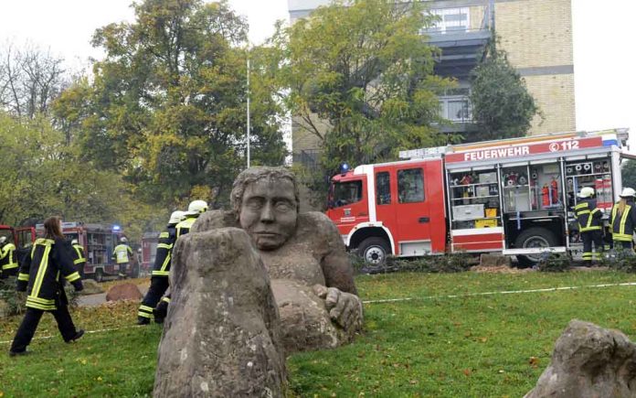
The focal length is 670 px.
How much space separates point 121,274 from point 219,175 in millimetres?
8720

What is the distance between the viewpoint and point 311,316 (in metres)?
6.67

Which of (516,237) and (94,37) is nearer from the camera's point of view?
(516,237)

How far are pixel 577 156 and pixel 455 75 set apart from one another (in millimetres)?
16492

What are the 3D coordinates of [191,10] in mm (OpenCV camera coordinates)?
(-5578, -8296, 29375)

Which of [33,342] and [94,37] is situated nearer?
[33,342]

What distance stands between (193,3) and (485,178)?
54.8 feet

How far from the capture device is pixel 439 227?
62.1 feet

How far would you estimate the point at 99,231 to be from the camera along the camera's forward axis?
32812 mm

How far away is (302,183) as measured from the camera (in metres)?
27.4

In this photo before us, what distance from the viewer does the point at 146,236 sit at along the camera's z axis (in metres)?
44.2

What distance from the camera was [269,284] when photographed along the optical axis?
500cm

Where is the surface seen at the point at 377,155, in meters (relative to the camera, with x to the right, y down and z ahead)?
(2.20, -1.62, 24.55)

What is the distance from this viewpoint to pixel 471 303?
10617 mm

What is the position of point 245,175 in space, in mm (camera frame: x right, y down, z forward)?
(-809, -265, 7422)

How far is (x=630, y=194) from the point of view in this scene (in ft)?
51.0

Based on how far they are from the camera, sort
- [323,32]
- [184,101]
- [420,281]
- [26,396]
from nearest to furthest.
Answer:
[26,396]
[420,281]
[323,32]
[184,101]

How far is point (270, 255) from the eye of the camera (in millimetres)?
7539

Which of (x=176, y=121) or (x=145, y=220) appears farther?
(x=145, y=220)

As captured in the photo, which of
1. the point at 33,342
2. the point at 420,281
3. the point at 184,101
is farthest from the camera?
the point at 184,101

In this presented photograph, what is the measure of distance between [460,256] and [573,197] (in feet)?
11.0

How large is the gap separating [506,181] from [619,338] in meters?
14.9

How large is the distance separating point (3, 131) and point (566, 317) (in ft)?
91.0
